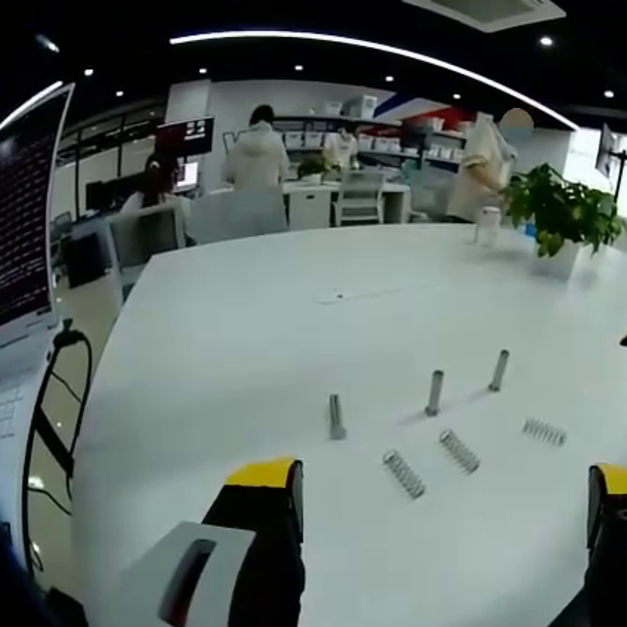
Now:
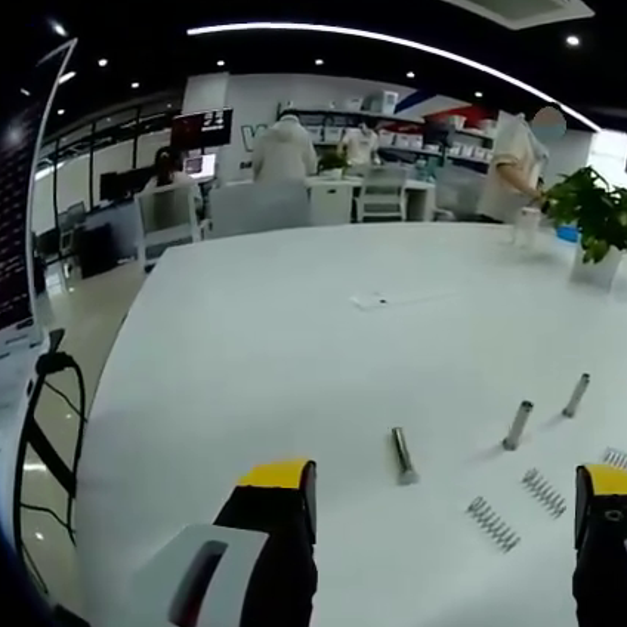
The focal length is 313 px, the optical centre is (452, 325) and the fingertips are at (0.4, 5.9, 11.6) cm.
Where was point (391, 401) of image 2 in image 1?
[342, 377]
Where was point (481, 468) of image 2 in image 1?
[403, 429]
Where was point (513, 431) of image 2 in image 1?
[432, 398]
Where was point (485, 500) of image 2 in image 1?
[399, 454]
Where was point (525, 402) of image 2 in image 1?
[437, 372]
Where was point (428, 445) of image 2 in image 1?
[361, 410]
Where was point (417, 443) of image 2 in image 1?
[351, 408]
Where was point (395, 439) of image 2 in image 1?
[331, 404]
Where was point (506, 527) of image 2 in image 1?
[414, 476]
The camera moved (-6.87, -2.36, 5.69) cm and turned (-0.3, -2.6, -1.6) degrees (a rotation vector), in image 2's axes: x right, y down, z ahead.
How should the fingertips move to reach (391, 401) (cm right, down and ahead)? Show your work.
Match in image 1: (342, 377)
Lens distortion: too large to triangulate
Depth by eye ≈ 33.3 cm
Right of the camera ≈ -6.7 cm
Down from the camera ≈ 8.4 cm
From the fingertips = (right, down, depth) − fingertips = (-6.7, 8.4, 33.3) − (0.4, 5.9, 11.6) = (-7.1, 2.5, 21.7) cm
Between the fingers? no
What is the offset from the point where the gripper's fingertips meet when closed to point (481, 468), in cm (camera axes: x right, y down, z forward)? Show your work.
Match in image 1: (403, 429)
Lens distortion: too large to triangulate
Depth by eye ≈ 27.2 cm
Right of the camera ≈ 2.7 cm
Down from the camera ≈ 13.4 cm
From the fingertips = (right, down, depth) − fingertips = (2.7, 13.4, 27.2) − (0.4, 5.9, 11.6) = (2.3, 7.5, 15.6) cm
Between the fingers? no
